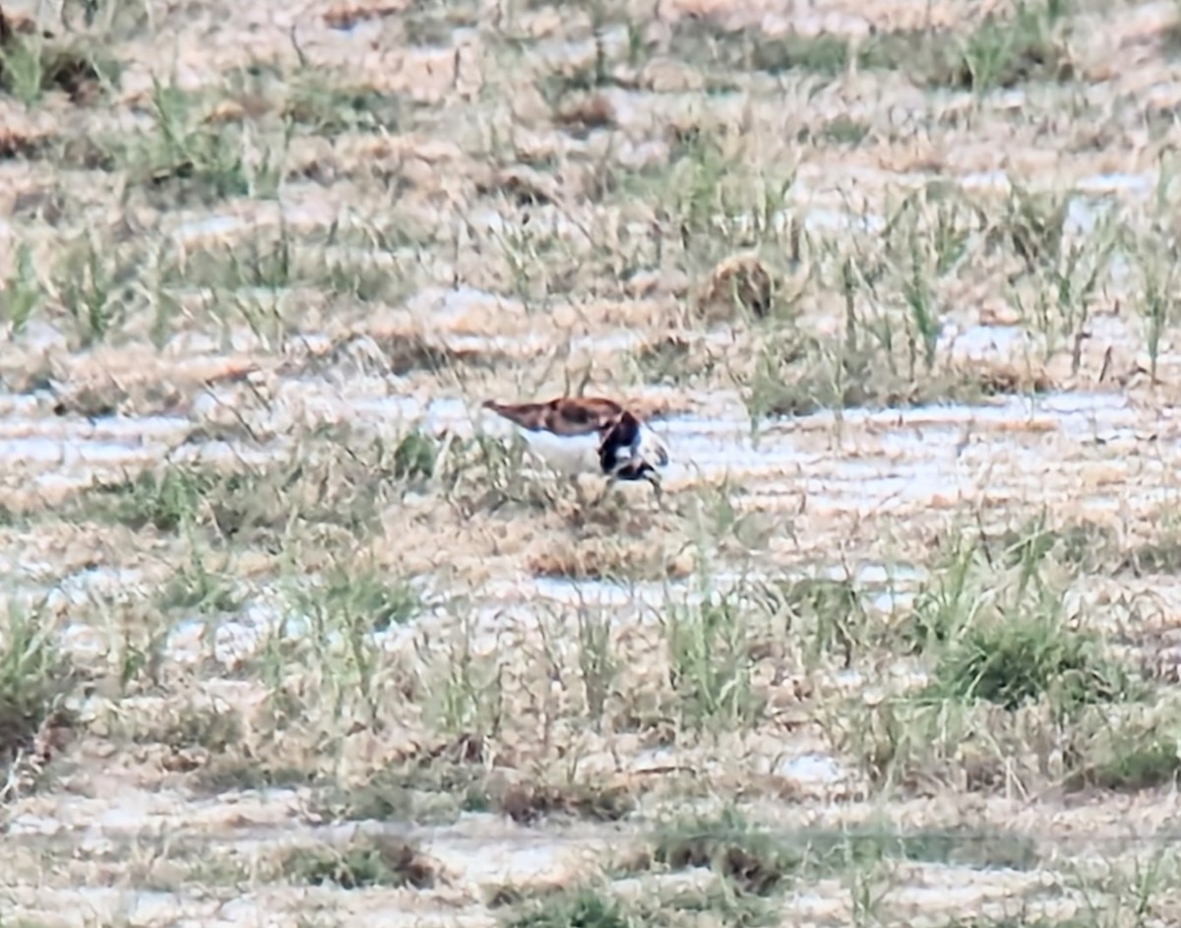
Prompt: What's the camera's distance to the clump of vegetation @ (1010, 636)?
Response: Approximately 278.2 centimetres.

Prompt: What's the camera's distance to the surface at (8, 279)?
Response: Approximately 285.9 centimetres.

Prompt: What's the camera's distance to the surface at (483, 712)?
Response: Approximately 277.7 centimetres.

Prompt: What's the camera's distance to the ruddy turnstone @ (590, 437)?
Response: Approximately 281.4 centimetres.

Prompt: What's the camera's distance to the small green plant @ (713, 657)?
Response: Approximately 278.7 centimetres.

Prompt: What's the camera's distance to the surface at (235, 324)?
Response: Approximately 285.4 centimetres.

